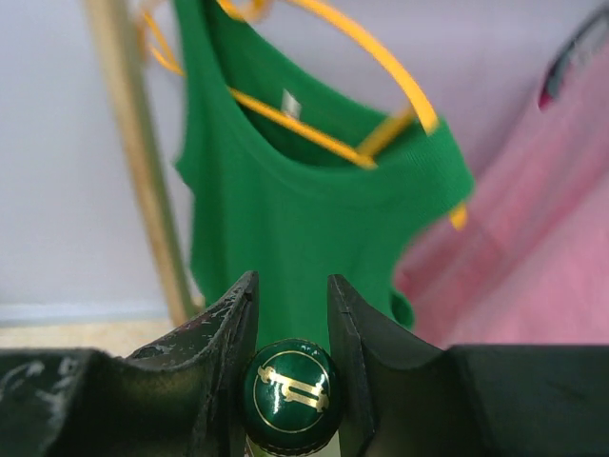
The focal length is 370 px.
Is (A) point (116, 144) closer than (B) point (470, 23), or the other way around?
(B) point (470, 23)

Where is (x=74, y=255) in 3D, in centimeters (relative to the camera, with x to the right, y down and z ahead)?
(-35.6, 3.7, 57.3)

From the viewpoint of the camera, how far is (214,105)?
323mm

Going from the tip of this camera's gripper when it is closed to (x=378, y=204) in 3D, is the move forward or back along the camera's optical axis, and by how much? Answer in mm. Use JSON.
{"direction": "forward", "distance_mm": 84}

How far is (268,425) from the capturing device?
9.0 cm

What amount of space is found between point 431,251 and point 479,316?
0.218 meters

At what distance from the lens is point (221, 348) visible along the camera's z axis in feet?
0.262

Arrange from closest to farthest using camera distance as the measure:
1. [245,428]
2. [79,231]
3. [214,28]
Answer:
[245,428] < [214,28] < [79,231]

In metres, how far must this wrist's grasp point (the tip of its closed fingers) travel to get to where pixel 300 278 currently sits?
0.175

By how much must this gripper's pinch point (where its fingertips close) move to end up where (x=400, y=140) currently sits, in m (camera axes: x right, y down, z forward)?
(0.065, -0.079, 0.091)

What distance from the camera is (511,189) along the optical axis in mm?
369

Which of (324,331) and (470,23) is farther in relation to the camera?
(470,23)

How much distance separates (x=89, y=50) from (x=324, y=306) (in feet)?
1.246

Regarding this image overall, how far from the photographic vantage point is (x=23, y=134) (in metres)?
0.455

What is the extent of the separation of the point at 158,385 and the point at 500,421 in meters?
0.036

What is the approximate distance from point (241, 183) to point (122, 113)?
10.9 centimetres

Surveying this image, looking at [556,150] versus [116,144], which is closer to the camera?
[556,150]

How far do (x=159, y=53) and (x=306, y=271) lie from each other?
0.983ft

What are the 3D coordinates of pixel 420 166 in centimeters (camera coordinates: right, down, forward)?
(6.3, -3.6, 20.3)

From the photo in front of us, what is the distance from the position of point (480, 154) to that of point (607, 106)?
27.0 centimetres

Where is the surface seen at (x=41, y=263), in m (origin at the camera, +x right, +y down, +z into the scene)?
(-0.410, 0.049, 0.574)

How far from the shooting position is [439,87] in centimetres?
46.2

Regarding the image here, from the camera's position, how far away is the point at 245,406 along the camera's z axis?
0.093 meters

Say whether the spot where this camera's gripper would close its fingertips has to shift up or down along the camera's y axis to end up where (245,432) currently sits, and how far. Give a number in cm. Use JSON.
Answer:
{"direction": "down", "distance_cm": 3.4}

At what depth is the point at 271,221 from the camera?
1.059 ft

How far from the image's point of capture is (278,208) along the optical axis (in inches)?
12.02

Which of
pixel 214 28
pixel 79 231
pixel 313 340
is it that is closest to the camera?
pixel 214 28
